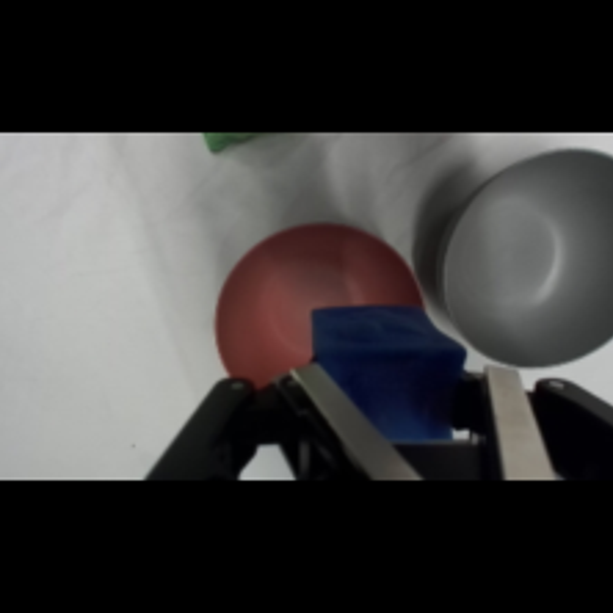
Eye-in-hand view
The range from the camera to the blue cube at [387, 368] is 122 millimeters.
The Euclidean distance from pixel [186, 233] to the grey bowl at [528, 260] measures 323 millimeters.
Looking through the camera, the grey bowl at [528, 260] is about 317 millimeters away.
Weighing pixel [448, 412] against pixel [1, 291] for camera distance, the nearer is pixel [448, 412].
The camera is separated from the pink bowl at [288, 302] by 324 millimeters.
